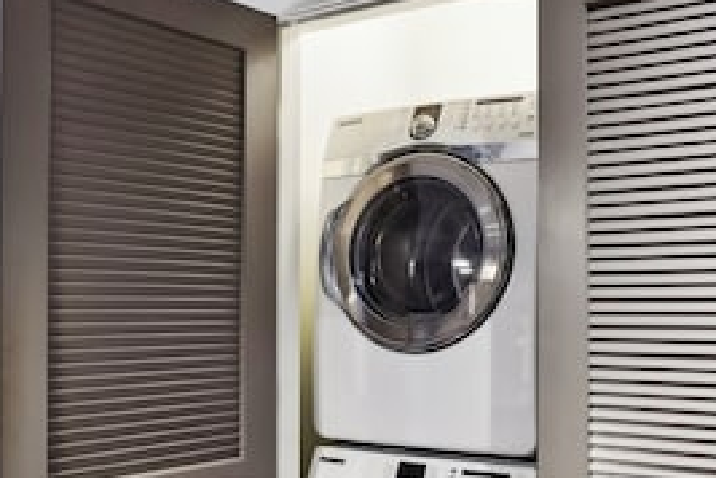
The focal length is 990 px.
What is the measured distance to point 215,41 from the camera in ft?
7.63

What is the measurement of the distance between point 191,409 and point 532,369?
78cm

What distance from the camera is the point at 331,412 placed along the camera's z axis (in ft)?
8.29

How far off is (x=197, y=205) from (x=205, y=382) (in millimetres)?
411

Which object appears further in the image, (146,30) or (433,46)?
(433,46)

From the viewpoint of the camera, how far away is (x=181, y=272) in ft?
7.33

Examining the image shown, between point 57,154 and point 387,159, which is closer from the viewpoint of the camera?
point 57,154

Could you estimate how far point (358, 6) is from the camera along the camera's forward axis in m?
2.34

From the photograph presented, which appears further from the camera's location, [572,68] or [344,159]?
[344,159]

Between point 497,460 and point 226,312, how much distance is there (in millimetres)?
727

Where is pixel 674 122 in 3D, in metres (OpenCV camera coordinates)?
(0.60, -0.22, 1.87)

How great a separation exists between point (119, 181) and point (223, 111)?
36 cm

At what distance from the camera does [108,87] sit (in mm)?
2093

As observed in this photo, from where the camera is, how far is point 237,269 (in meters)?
2.37

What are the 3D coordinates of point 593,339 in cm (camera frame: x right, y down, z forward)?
(47, 20, 194)

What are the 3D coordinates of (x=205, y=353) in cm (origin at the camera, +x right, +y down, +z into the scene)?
(-36, 27, 228)

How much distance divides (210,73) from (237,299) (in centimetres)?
53

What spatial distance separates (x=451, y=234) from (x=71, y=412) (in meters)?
1.01

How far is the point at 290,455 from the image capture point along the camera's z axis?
8.14 ft

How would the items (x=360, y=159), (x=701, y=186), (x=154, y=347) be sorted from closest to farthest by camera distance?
(x=701, y=186)
(x=154, y=347)
(x=360, y=159)

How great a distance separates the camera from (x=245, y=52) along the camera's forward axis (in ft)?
7.87

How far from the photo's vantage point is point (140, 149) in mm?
2156

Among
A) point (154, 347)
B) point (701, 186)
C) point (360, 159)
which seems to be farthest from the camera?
point (360, 159)
